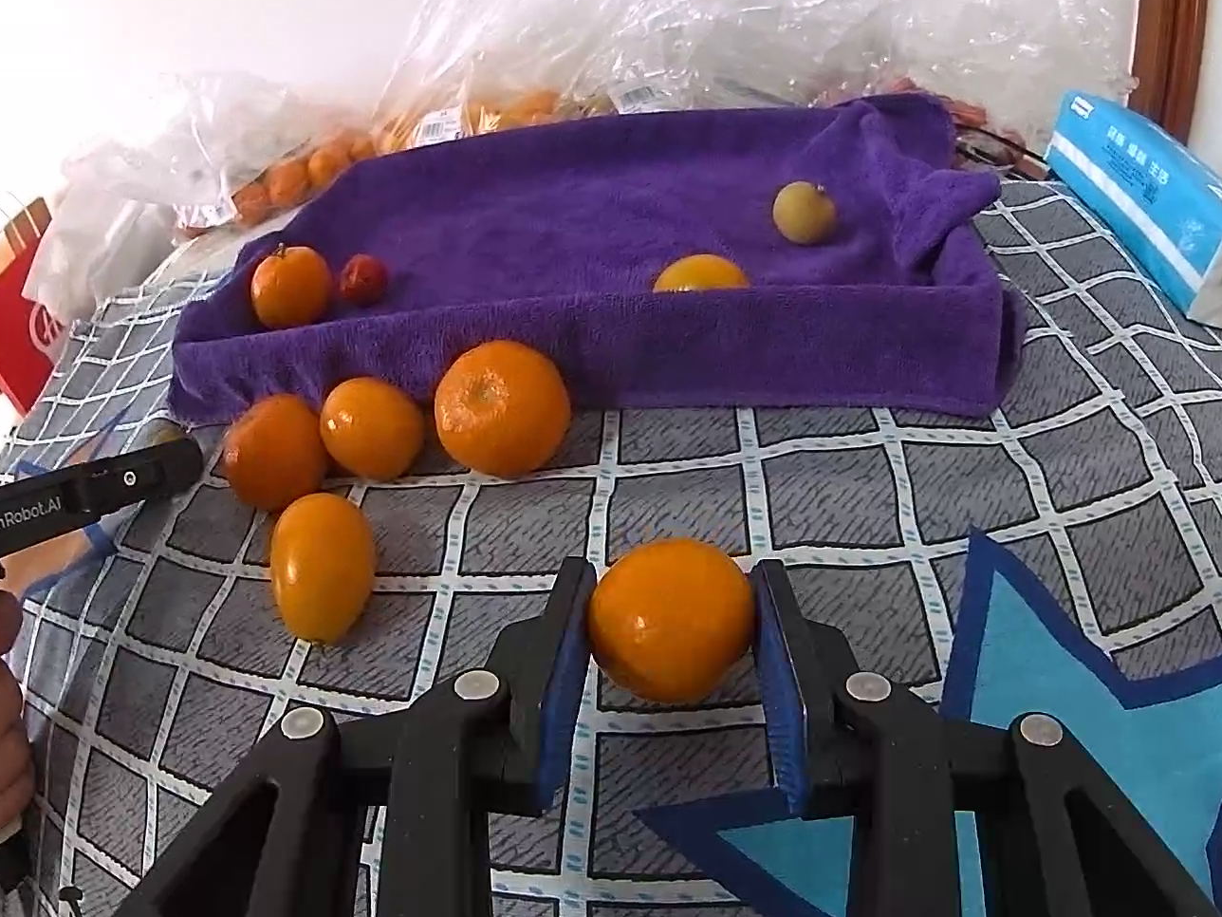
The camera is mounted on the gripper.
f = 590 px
Q: Not the length, the width: how wide is the orange fruit at (669,613)?
A: 0.031 meters
Q: which one is more distant the blue tissue pack or the orange fruit at (669,613)
A: the blue tissue pack
